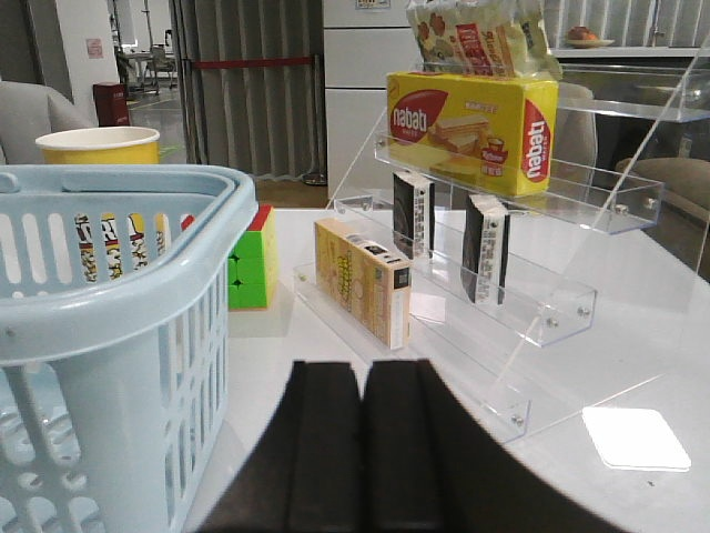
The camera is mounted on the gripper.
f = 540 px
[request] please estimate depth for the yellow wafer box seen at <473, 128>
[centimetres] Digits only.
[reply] 47.5
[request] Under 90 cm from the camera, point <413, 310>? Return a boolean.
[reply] True
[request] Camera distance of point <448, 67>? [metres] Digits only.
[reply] 0.558
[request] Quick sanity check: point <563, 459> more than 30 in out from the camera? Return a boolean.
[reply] False
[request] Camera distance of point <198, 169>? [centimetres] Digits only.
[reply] 39.0
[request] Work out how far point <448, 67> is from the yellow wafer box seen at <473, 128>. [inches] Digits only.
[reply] 4.6
